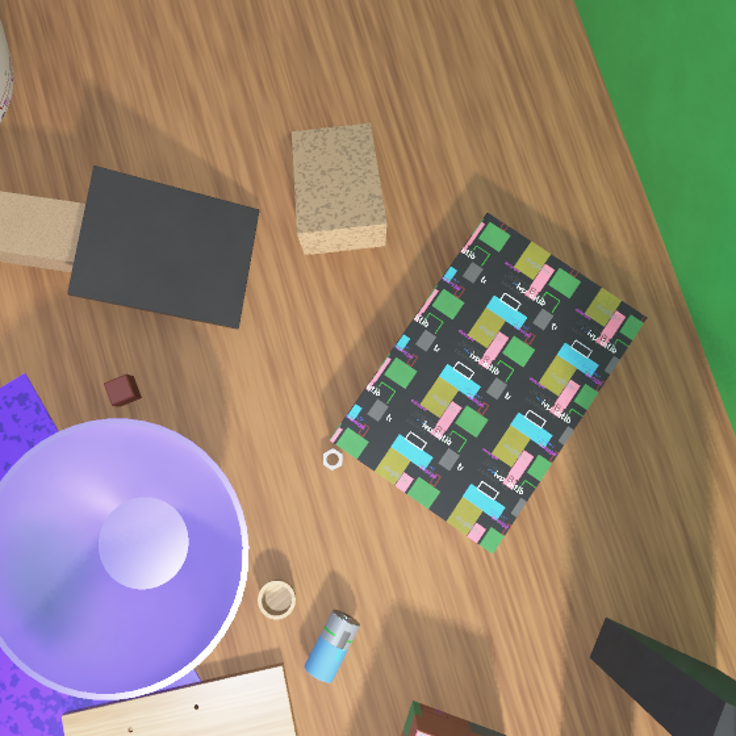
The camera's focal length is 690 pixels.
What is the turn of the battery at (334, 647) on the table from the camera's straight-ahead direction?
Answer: Approx. 29 deg.
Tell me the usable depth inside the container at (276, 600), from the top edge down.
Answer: Approx. 13 mm.
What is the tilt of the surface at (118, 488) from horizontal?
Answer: Approx. 44 deg.
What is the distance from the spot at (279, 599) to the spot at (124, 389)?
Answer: Approx. 220 mm.
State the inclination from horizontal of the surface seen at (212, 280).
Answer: Approx. 22 deg.
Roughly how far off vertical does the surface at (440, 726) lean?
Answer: Approx. 0 deg.
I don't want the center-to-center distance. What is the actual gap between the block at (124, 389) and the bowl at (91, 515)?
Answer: Approx. 43 mm.
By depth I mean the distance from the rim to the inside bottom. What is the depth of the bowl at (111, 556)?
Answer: Approx. 72 mm.
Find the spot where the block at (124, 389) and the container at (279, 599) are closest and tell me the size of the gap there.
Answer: Approx. 191 mm.
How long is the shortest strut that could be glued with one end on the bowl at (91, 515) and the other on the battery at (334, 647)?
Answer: Approx. 85 mm.
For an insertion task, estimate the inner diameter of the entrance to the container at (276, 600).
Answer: Approx. 25 mm.
